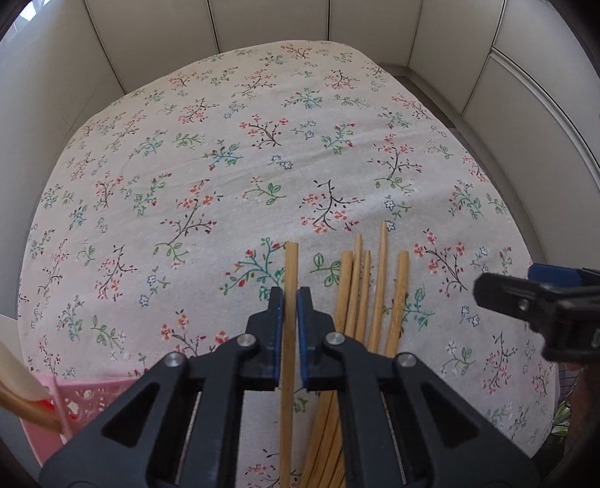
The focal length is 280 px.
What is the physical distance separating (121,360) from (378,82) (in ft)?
1.395

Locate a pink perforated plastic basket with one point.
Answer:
(91, 395)

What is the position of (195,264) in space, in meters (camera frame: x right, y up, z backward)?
(-0.076, -0.015, -0.158)

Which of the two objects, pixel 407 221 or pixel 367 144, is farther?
pixel 367 144

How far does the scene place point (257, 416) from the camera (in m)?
0.118

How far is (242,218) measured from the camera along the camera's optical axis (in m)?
0.175

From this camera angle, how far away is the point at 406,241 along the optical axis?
0.540 feet

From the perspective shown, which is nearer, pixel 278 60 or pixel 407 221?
pixel 407 221

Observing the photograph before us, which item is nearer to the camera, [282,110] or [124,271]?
[124,271]

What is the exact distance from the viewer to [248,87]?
250mm

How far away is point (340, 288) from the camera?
0.487 ft

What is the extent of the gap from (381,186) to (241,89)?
8.56 inches

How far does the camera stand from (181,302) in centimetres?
14.6

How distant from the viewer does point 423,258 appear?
160mm

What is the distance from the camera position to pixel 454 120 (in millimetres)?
662

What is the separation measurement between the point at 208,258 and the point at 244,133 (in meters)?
0.135

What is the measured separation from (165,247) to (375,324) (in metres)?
0.165

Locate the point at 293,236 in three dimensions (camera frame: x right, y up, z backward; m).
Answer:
(-0.004, 0.005, -0.167)
